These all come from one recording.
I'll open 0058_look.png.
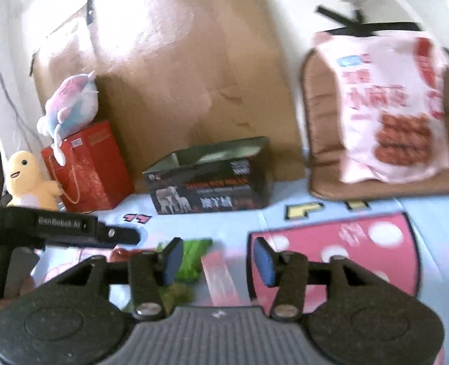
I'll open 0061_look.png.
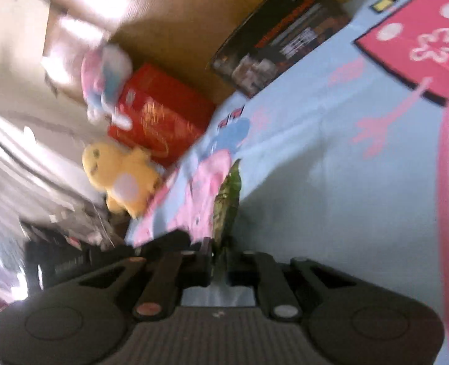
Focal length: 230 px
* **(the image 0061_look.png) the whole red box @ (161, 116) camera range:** 45.1 cm
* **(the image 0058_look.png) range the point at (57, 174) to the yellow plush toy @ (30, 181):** 7.6 cm
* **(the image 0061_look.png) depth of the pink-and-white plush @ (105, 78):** 37.9 cm
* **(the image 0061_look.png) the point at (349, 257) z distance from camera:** 8.9 cm
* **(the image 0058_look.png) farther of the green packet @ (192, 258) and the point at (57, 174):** The point at (57, 174)
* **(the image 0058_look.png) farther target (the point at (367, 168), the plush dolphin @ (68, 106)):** The plush dolphin @ (68, 106)
